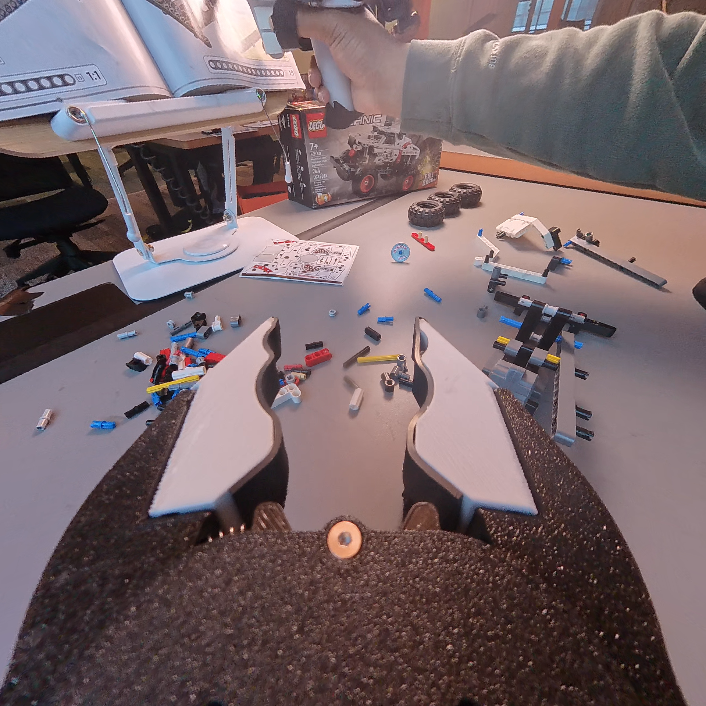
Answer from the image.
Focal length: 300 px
Would you say the spot at pixel (277, 98) or the spot at pixel (32, 145) is farther from the camera?
That would be the spot at pixel (277, 98).
dist the spot at pixel (380, 480) to the spot at pixel (606, 281)?
approx 34.7 centimetres
From the camera's point of view, is the spot at pixel (383, 501) more than 8 centimetres away?
Yes
Can you measure the spot at pixel (277, 98) to the spot at pixel (383, 501)?
Somewhere around 47.0 centimetres.
Judge whether the spot at pixel (606, 281) lies more than 70 centimetres away from the camera.
No
How far do you reckon the spot at pixel (602, 61) is from the spot at pixel (32, 145)?
Around 45.7 centimetres, point to point.
